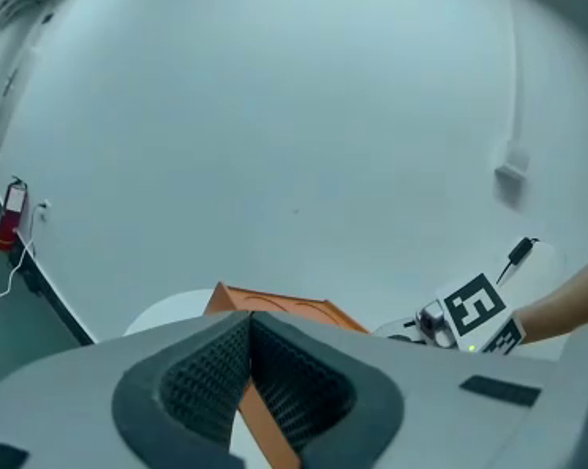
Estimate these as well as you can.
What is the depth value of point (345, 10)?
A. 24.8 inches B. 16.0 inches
A.
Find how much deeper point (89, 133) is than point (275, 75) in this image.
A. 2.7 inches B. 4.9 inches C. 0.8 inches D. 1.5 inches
B.
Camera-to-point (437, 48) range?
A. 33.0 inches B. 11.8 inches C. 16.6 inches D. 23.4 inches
D.
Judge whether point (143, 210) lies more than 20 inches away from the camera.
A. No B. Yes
B.
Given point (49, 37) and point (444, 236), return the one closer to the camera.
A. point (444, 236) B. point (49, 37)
A.
